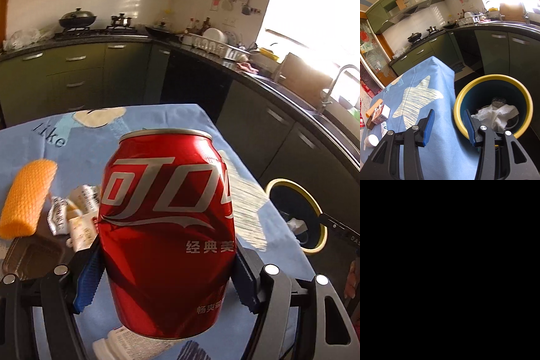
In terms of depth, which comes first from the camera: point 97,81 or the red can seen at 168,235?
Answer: The red can seen at 168,235 is closer.
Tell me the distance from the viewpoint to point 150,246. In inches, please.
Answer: The depth is 3.1 inches.
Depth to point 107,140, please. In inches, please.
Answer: 13.4 inches.
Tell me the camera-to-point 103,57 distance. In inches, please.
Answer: Its depth is about 45.1 inches.
